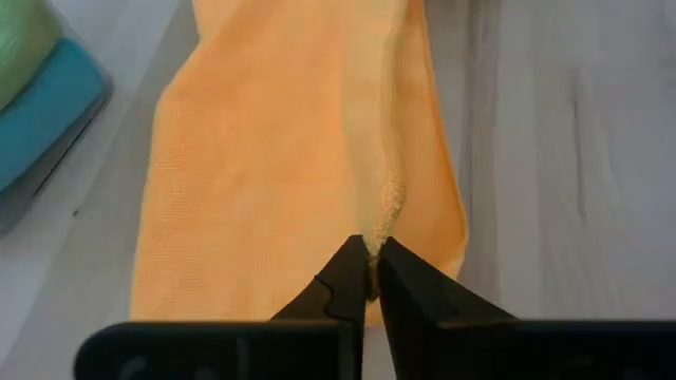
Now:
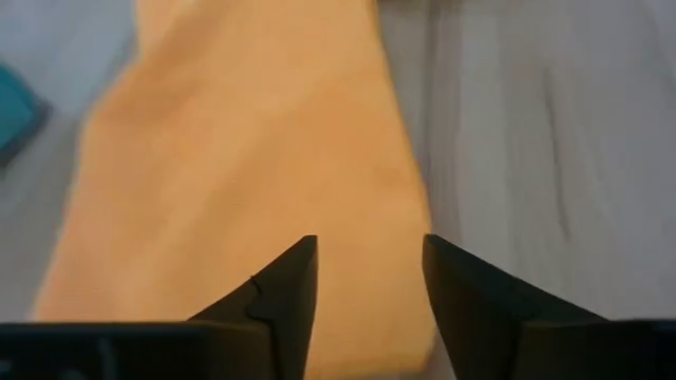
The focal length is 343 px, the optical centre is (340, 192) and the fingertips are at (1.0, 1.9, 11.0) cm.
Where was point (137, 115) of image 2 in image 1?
[200, 95]
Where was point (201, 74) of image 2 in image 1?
[257, 58]
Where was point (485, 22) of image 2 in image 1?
[521, 24]
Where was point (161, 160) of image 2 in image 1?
[226, 141]
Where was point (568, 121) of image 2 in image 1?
[590, 121]
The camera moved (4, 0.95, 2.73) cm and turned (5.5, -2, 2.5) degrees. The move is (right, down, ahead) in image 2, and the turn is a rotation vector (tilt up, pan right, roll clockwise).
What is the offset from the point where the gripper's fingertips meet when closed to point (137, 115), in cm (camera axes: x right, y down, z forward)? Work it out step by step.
Same point in image 1: (200, 95)
Lens distortion: small
With the camera's turn undone = (200, 95) rotated by (-5.5, 2, -2.5) degrees = (213, 136)
Parallax in x = 213 - 137 = 76 px
Pixels from centre = 213 - 340 = -127 px
Depth = (focal length * move right - pixels from centre * move ahead) / parallax = (343 * 4 - (-127) * 2.73) / 76 = (1372 - (-346.71)) / 76 = 1718.71 / 76 = 22.6 cm
Right of the camera = (x - centre x) * depth / focal length = (137 - 340) * 22.6 / 343 = -13.4 cm
Down from the camera = (y - centre y) * depth / focal length = (115 - 192) * 22.6 / 343 = -5.1 cm
From the fingertips = (right, down, depth) - fingertips = (-13.4, -5.1, 22.6) - (1.0, 1.9, 11.0) = (-14.4, -7.0, 11.6) cm
Between the fingers? no
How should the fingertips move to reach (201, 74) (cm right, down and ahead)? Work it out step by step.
Same point in image 1: (257, 58)
Lens distortion: small
With the camera's turn undone = (257, 58) rotated by (-5.5, 2, -2.5) degrees = (267, 99)
Parallax in x = 267 - 201 = 66 px
Pixels from centre = 267 - 340 = -73 px
Depth = (focal length * move right - pixels from centre * move ahead) / parallax = (343 * 4 - (-73) * 2.73) / 66 = (1372 - (-199.29)) / 66 = 1571.29 / 66 = 23.8 cm
Right of the camera ~ -9.8 cm
Down from the camera ~ -8.3 cm
From the fingertips = (right, down, depth) - fingertips = (-9.8, -8.3, 23.8) - (1.0, 1.9, 11.0) = (-10.8, -10.2, 12.8) cm
Between the fingers? no
